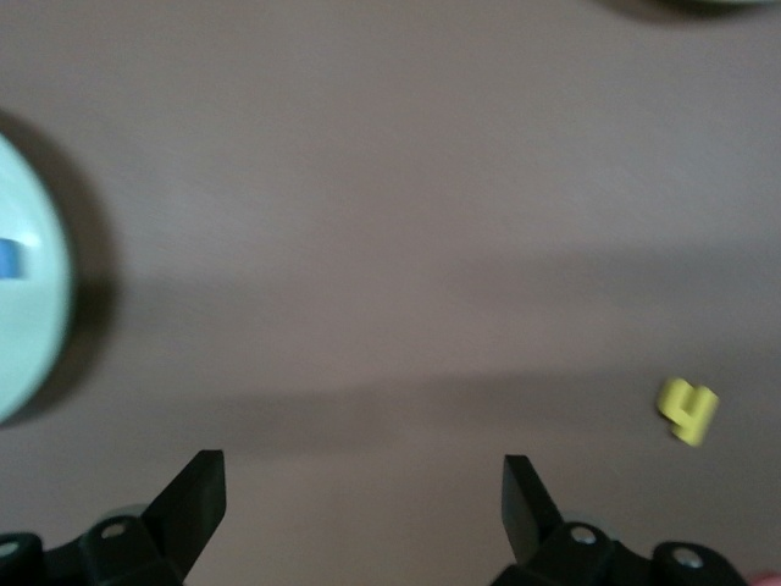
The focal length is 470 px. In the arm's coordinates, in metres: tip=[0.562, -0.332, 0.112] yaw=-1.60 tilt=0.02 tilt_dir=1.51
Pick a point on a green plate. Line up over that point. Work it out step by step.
Green plate: pixel (37, 269)
Spot straight below the gripper: (381, 385)
Gap right in the picture ≈ -0.195 m
Gap up in the picture ≈ 0.074 m
Picture right, in the arm's axes = (cos(yaw), sin(yaw)) = (cos(-1.60), sin(-1.60)) = (-0.029, -1.000)
Picture up, in the arm's axes = (-sin(yaw), cos(yaw)) = (1.000, -0.029)
Move = gap right × picture right + gap up × picture up = -0.195 × (-0.029, -1.000) + 0.074 × (1.000, -0.029) = (0.080, 0.193) m
Target = tip + move = (0.562, -0.332) + (0.080, 0.193) = (0.642, -0.139) m
Distance to move = √(0.080² + 0.193²) = 0.209 m
Lined up to begin with (within 0.02 m)? 0.209 ≥ 0.02, so no
